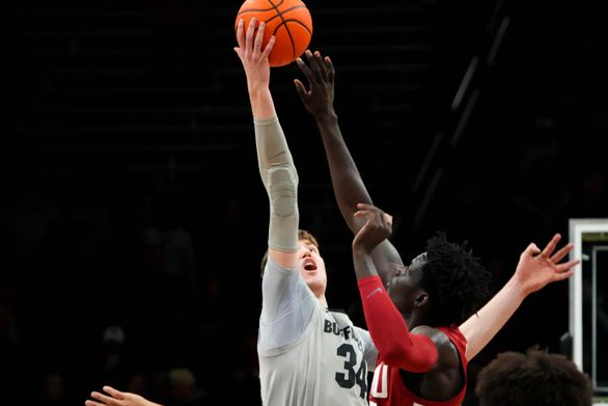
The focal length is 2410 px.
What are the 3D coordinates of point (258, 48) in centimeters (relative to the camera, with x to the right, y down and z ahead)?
(-17, -60, 933)

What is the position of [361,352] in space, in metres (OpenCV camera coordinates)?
(0.23, 0.59, 9.50)

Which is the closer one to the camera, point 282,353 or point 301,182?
point 282,353

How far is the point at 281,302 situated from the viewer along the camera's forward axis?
9.07 meters

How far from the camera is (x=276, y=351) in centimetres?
910

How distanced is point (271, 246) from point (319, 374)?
0.53m

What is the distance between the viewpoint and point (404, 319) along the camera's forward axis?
9126mm

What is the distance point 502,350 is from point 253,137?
4364 millimetres

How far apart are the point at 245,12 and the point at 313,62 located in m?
0.40

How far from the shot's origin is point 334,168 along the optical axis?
33.6ft

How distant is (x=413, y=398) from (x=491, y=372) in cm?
157

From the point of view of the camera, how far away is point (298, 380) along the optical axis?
907 centimetres

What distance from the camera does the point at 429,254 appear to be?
30.6 ft

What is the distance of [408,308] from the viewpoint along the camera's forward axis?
9.28 metres

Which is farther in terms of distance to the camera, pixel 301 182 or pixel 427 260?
pixel 301 182

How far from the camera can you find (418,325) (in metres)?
9.19

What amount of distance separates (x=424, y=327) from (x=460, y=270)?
0.95 ft

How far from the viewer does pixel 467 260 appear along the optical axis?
9301 mm

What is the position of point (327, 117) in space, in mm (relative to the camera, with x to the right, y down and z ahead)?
(98, -356, 10103)

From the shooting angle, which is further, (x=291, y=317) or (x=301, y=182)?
(x=301, y=182)

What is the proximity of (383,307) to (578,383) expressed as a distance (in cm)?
129
